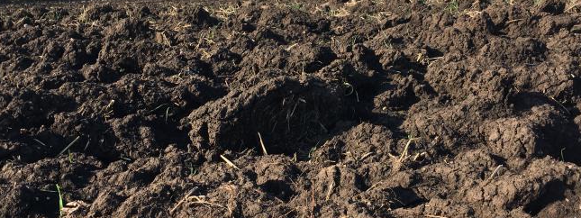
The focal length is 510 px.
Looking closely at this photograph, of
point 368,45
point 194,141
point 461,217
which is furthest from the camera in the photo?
point 368,45

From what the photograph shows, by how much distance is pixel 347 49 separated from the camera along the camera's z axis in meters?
5.59

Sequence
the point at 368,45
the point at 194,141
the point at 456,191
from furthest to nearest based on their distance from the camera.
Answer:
the point at 368,45
the point at 194,141
the point at 456,191

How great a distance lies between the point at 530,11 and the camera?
6997 mm

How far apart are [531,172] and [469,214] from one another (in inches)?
31.6

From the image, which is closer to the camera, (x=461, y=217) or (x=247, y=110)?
(x=461, y=217)

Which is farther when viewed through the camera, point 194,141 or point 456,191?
point 194,141

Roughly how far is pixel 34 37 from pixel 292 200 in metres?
5.14

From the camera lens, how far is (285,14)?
7.81m

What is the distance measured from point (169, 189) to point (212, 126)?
0.82m

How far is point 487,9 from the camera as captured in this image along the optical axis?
7763mm

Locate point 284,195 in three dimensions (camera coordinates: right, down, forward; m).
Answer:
(-0.04, 0.52, 3.12)

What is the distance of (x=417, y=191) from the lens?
3060 millimetres

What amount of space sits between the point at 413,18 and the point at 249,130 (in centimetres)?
402

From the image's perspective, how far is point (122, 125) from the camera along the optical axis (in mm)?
3916

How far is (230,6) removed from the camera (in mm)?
10843

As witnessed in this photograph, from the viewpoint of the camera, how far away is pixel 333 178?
10.3 ft

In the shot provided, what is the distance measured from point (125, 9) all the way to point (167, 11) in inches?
35.4

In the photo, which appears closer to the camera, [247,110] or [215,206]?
[215,206]

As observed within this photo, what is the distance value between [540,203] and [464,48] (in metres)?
3.08

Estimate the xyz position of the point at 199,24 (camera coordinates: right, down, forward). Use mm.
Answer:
(-1352, -1256, 7666)

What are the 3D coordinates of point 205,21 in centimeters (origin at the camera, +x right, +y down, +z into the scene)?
(-128, -133, 776)

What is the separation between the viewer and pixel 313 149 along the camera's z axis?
148 inches
